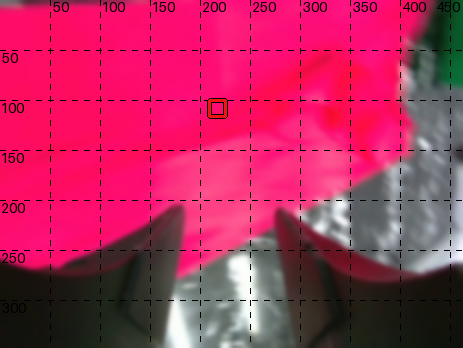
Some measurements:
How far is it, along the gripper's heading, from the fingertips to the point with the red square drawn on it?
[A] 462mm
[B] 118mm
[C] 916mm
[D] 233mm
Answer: B
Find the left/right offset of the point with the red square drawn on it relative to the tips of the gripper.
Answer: 12mm to the left.
